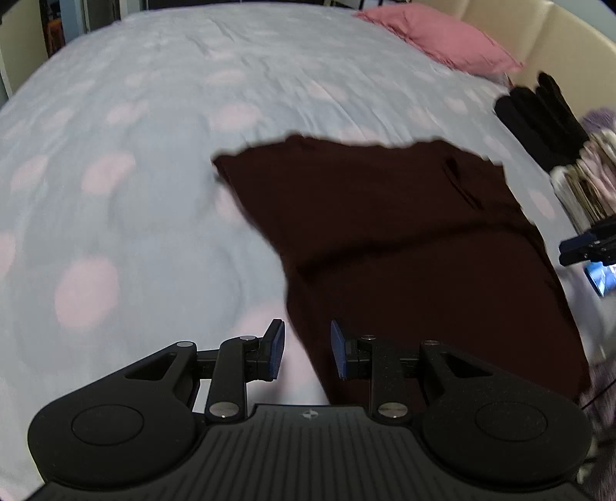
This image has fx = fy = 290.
**Question:** How far away does the spot at (148, 273) sit from the point where this was shot?
A) 36.9 cm
B) 21.7 cm
**Answer:** B)

**Question:** quick q: the spot at (495, 97) farther from cam than the spot at (151, 382)?
A) No
B) Yes
**Answer:** B)

**Question:** Tell me how far into the scene the spot at (136, 93) sits, measured from the camera.
A) 72.5 cm
B) 37.0 cm
**Answer:** B)

**Question:** Checking: how far is the spot at (136, 93) from the spot at (495, 97)?
A) 214.1 cm
B) 98.0 cm
**Answer:** B)

